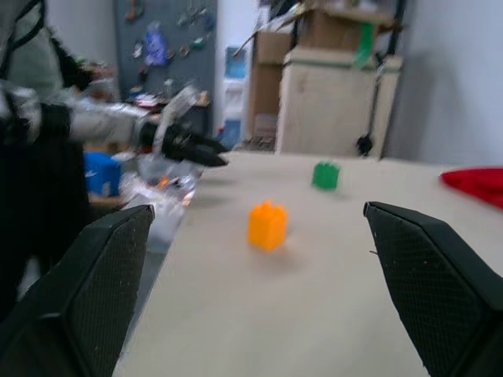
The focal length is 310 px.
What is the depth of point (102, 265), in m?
0.065
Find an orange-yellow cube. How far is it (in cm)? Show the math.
Position in the image: (267, 225)
Edge pixels: (265, 250), (269, 201)
Size in the image = √((269 - 265)² + (250 - 201)²) = 49 px
True size ≈ 5.5 cm
Distance = focal length · true size / size in the image = 310 · 5.5 / 49 = 34.8 cm
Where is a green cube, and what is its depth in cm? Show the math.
Position in the image: (325, 175)
Edge pixels: (323, 190), (327, 162)
Size in the image = √((327 - 323)² + (190 - 162)²) = 28 px
True size ≈ 5.0 cm
Distance = focal length · true size / size in the image = 310 · 5.0 / 28 = 55.4 cm
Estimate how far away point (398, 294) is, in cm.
8.3
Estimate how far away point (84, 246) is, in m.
0.070
